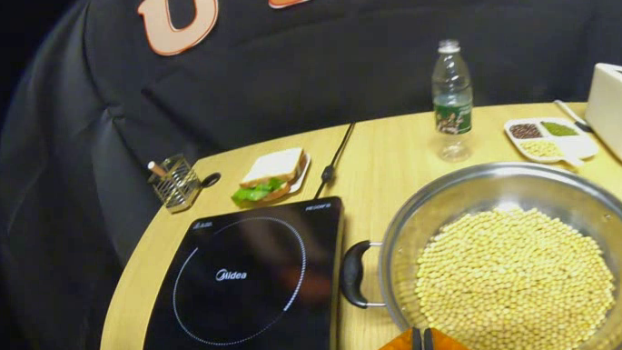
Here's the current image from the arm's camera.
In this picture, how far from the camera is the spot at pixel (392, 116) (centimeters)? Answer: 72.0 centimeters.
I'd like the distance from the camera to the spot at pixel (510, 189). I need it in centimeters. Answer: 28.3 centimeters.
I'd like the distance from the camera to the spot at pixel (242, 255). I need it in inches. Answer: 13.6 inches.
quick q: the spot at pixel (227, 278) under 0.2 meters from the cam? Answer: No.
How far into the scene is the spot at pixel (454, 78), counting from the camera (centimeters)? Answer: 36.1 centimeters.
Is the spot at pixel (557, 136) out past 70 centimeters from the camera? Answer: No.
